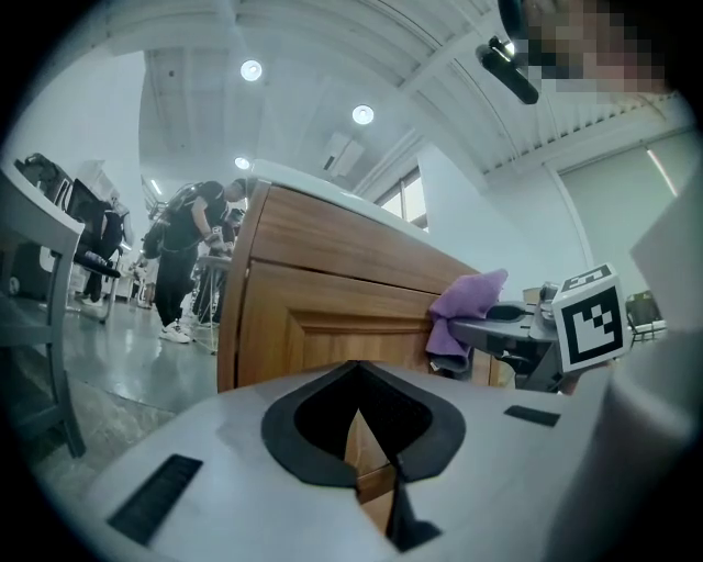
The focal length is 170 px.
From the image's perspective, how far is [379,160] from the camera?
13.658 feet

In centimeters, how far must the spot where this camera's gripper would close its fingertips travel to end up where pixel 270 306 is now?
7.7

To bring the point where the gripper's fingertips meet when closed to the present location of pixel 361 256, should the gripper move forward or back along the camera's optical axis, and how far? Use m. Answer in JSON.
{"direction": "forward", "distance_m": 0.054}

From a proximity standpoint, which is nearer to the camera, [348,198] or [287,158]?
[348,198]

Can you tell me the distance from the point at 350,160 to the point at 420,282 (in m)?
5.369

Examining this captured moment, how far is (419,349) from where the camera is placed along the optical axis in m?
0.195

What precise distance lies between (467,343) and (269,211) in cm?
24.4

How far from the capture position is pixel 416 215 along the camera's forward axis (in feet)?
11.952

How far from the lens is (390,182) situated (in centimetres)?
457.3

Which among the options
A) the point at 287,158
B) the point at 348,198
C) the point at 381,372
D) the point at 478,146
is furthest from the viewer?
the point at 287,158

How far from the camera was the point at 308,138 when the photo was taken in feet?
11.658

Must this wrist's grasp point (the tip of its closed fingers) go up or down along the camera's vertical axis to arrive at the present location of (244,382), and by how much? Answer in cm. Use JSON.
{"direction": "down", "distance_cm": 2.2}

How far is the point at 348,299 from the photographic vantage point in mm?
151

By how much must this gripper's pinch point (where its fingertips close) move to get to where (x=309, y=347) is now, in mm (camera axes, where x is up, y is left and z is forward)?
(-4, 44, 21)

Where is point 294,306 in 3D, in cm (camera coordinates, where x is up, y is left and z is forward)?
(-2.1, 4.6, 12.6)

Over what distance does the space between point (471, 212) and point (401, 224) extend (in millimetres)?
2912

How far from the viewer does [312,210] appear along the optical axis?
0.473 ft

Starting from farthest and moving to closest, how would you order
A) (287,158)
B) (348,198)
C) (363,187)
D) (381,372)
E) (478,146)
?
(363,187), (287,158), (478,146), (348,198), (381,372)

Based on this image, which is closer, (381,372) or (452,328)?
(381,372)

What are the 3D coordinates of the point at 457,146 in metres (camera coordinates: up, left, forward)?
(1.704, -1.335, 1.556)

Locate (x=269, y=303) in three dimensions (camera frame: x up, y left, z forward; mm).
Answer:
(-18, 63, 117)

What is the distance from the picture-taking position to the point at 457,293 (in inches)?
6.94

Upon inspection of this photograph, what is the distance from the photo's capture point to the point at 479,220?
2103 millimetres

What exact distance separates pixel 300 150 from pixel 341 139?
1.202 metres

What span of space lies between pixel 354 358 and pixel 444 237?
3.078m

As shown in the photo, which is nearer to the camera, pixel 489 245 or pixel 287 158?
pixel 489 245
